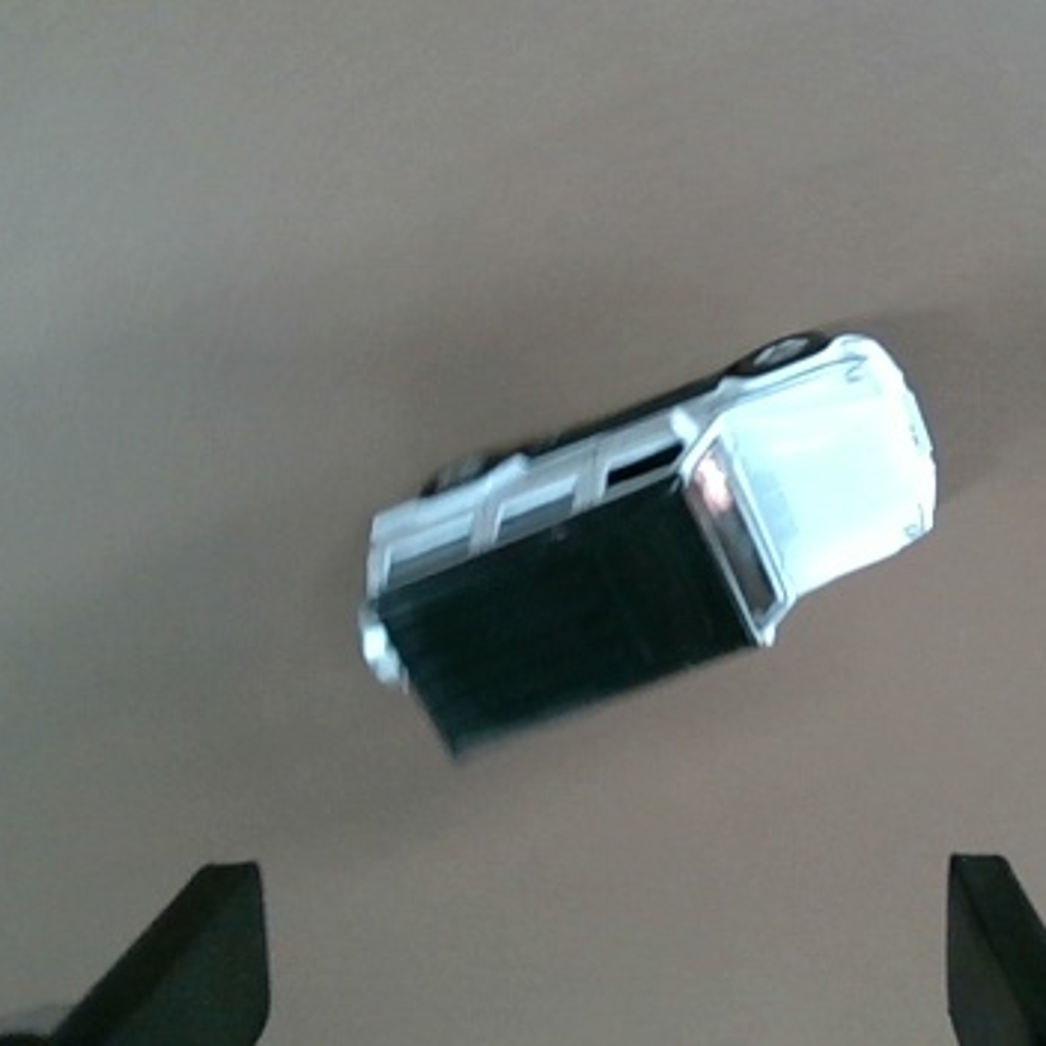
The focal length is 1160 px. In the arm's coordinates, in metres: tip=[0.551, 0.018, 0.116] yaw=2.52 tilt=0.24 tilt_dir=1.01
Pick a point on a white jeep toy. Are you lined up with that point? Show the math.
White jeep toy: pixel (651, 540)
Where the gripper would land: (628, 615)
Error right in the image ≈ 0.005 m
Error up in the image ≈ 0.017 m
Image right, in the arm's axes = (cos(yaw), sin(yaw)) = (cos(2.52), sin(2.52)) = (-0.813, 0.582)
Image up, in the arm's axes = (-sin(yaw), cos(yaw)) = (-0.582, -0.813)
Move = error right × image right + error up × image up = 0.005 × (-0.813, 0.582) + 0.017 × (-0.582, -0.813) = (-0.014, -0.011) m
Target = tip + move = (0.551, 0.018) + (-0.014, -0.011) = (0.537, 0.007) m
Length of the move = √((-0.014)² + (-0.011)²) = 0.018 m
Lined up (within 0.02 m)? 0.018 < 0.02, so yes
